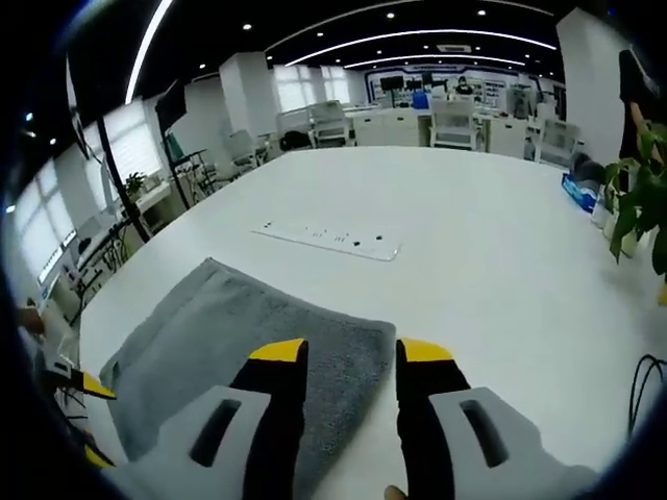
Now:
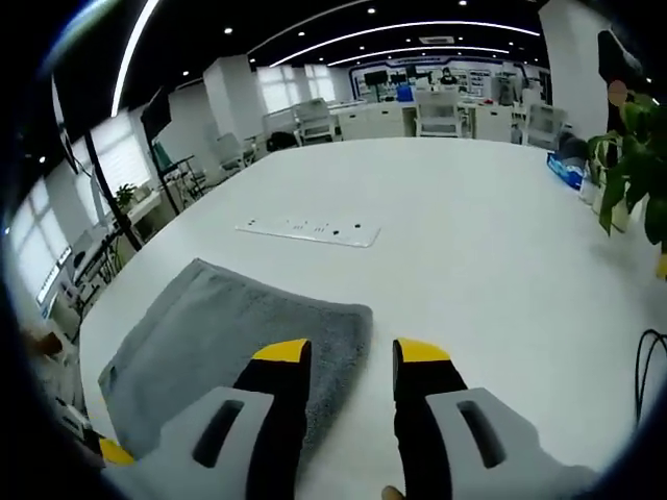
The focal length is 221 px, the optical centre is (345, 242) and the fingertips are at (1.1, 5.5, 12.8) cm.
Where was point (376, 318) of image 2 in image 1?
[397, 334]
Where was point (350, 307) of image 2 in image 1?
[374, 323]
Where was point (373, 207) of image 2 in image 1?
[389, 217]
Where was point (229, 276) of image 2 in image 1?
[246, 281]
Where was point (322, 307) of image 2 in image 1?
[345, 322]
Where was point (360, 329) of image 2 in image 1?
[383, 346]
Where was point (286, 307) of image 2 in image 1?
[308, 319]
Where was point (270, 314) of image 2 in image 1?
[290, 324]
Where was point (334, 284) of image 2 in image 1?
[356, 298]
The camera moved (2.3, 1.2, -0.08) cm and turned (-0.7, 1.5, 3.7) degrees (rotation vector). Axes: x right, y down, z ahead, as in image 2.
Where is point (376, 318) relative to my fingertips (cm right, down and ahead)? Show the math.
Same point in image 1: (397, 334)
Lens distortion: too large to triangulate
Estimated depth ≈ 20.2 cm
Right of the camera ≈ 3.0 cm
Down from the camera ≈ 7.3 cm
Offset = (right, down, depth) - fingertips = (3.0, 7.3, 20.2) - (1.1, 5.5, 12.8) = (1.9, 1.8, 7.4) cm
Between the fingers? no
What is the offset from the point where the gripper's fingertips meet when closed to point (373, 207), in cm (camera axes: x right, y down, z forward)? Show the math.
Same point in image 1: (389, 217)
Lens distortion: small
Without the rotation = (389, 217) rotated by (0.7, -1.5, -3.7) degrees = (381, 212)
Disparity in x = 381 - 373 = 8 px, too small to triangulate
Estimated depth ≈ 36.7 cm
Right of the camera ≈ 4.8 cm
Down from the camera ≈ -5.8 cm
Offset = (right, down, depth) - fingertips = (4.8, -5.8, 36.7) - (1.1, 5.5, 12.8) = (3.7, -11.3, 23.9) cm
Between the fingers? no
